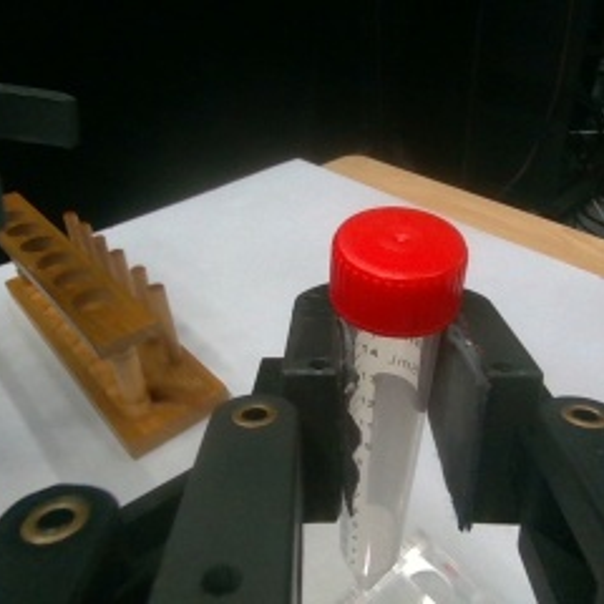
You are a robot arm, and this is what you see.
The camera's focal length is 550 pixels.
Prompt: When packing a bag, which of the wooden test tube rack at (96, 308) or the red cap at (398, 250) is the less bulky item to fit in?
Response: the red cap

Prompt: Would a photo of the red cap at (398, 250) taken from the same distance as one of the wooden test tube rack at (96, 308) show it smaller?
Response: yes

